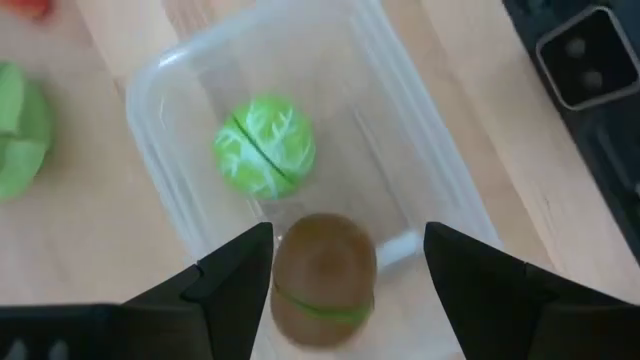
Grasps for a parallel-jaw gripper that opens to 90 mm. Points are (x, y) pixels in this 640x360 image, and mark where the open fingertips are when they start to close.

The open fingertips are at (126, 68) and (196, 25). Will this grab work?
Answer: No

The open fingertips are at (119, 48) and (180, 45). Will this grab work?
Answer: No

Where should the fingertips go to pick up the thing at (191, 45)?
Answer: [[164, 27], [206, 83]]

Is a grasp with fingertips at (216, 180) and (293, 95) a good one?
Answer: Yes

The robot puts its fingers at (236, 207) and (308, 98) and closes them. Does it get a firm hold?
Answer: Yes

